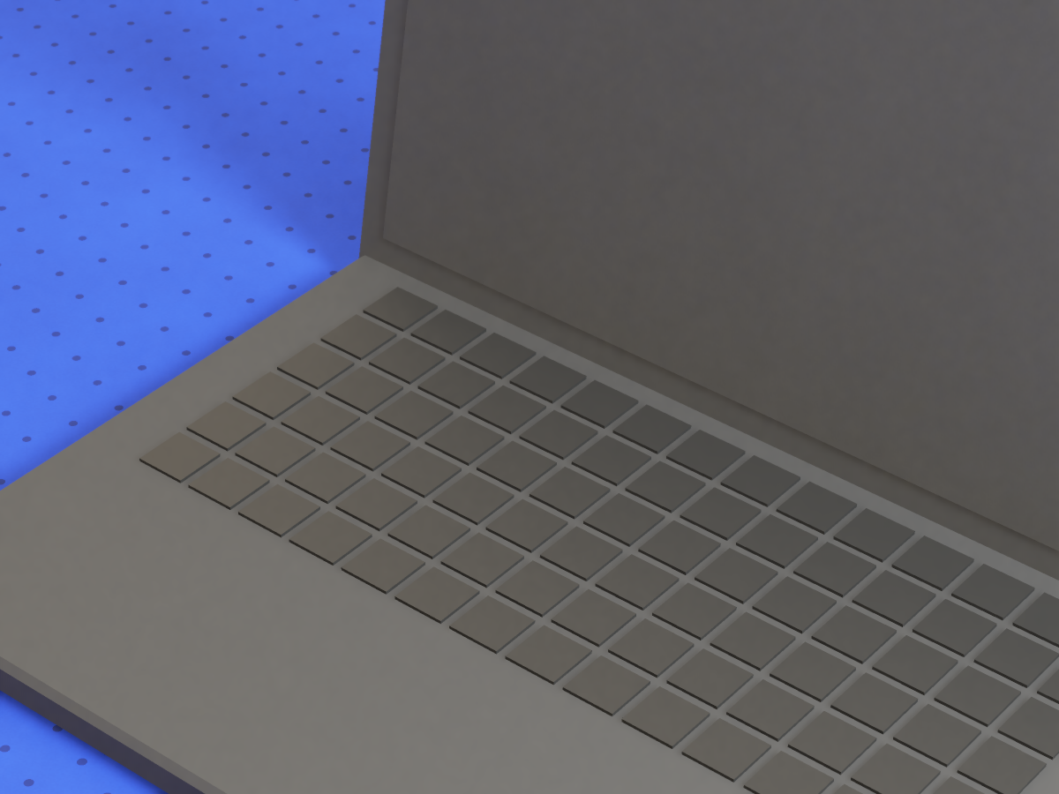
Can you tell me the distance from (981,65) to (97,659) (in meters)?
0.275

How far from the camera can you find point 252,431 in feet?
2.843

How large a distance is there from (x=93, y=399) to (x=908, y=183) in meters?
0.254

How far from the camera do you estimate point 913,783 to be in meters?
0.752

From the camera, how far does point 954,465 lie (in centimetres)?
82.6

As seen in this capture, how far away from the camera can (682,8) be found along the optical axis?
2.740 ft

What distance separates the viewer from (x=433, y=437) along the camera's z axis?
0.865m

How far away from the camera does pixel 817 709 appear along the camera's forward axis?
0.775 metres

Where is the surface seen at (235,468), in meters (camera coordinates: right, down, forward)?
(-0.082, 0.020, 0.852)

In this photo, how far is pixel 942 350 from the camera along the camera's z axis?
0.816m

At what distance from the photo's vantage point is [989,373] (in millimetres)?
809

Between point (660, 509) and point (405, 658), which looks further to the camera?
point (660, 509)

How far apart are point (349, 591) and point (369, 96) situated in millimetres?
278

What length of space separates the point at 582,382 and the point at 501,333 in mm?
34

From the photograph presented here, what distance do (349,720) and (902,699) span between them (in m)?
0.141

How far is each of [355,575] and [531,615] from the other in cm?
5.0

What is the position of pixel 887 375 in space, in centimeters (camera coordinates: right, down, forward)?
(9.8, -0.6, 83.0)

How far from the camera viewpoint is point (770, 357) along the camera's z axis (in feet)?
2.801

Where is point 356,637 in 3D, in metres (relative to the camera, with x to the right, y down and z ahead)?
(-0.045, 0.063, 0.796)
